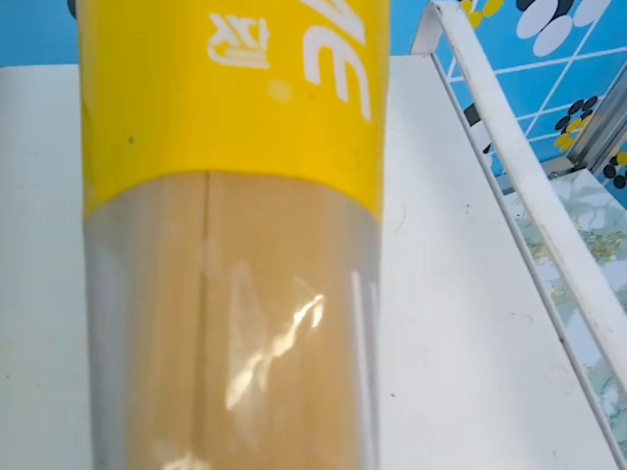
Prompt: farther from camera: point [532, 445] or point [468, 285]?
Response: Point [468, 285]

Prompt: Looking at this photo, what's the depth of point [34, 167]?
Response: Around 187 mm

Prompt: How far away from the viewer does point [6, 289] sit?
Response: Around 157 mm

Prompt: Estimate depth: point [47, 138].
Response: Around 195 mm

